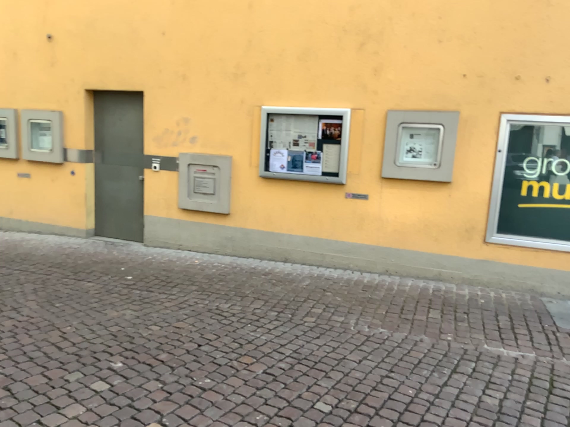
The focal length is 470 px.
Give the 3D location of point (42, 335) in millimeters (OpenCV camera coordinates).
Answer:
(-1691, 868, 3336)

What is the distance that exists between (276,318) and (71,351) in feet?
5.29

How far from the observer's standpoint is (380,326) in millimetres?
3852

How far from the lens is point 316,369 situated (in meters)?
3.06

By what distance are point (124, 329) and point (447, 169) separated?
3524 mm

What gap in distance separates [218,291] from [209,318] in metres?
0.85

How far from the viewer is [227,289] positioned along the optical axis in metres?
4.87

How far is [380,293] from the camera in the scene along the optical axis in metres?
4.72

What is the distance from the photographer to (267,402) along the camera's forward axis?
2.62 metres

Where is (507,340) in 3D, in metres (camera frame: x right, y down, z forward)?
(1.77, 0.98, 3.65)

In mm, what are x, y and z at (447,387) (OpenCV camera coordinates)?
(1032, 1070, 2898)

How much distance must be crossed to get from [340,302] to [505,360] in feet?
5.04

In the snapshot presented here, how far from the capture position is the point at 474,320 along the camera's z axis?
402 centimetres

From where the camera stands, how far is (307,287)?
16.3 ft

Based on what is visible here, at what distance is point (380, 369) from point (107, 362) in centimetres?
177

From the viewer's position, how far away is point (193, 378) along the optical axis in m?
2.85

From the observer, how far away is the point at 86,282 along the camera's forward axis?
4.91 metres
